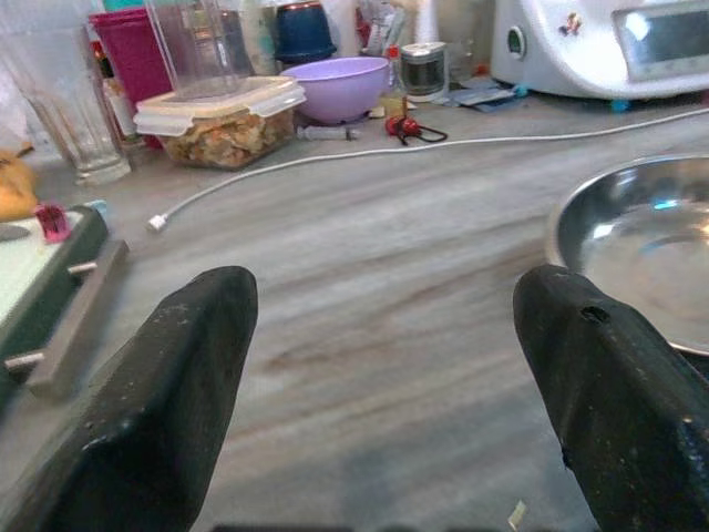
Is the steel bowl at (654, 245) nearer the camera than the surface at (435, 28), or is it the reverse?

the steel bowl at (654, 245)

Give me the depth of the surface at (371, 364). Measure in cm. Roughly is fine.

20 centimeters

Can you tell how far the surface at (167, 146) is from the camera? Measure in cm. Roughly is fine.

46 centimeters

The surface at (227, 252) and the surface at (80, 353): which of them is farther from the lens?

the surface at (227, 252)

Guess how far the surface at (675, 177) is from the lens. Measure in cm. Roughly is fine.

25 centimeters

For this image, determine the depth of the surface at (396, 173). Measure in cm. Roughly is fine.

39 centimeters

